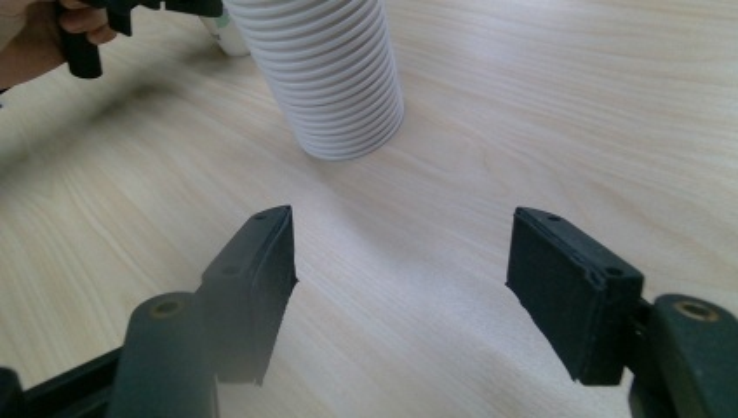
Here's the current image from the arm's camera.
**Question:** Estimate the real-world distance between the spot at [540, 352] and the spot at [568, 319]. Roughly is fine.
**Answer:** It comes to 78 millimeters.

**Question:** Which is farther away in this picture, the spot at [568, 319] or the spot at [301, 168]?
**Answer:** The spot at [301, 168] is deeper.

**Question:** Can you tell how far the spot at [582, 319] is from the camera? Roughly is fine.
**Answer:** I'd estimate 73 millimeters.

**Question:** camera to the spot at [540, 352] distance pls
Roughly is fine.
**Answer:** Somewhere near 144 millimeters.

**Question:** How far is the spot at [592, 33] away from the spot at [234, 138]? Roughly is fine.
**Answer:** 245 millimeters or so.

